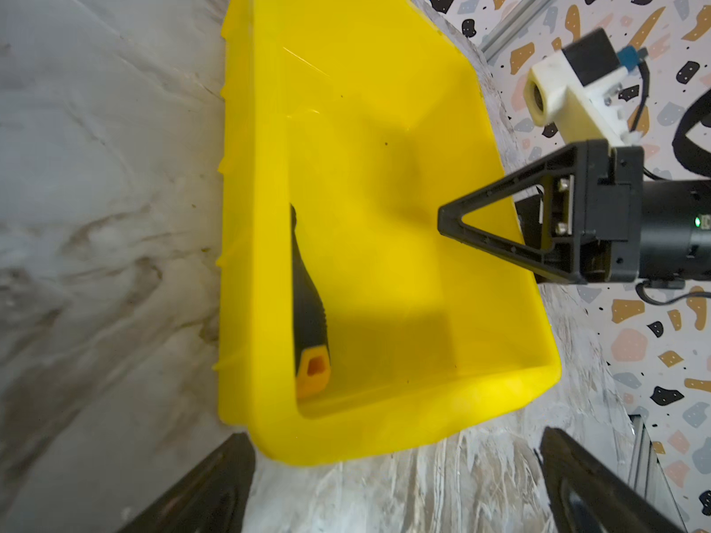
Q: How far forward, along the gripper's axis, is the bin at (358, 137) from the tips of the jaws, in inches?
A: Approx. 7.6 in.
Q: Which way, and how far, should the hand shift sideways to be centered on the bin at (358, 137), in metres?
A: Just about 0.028 m left.
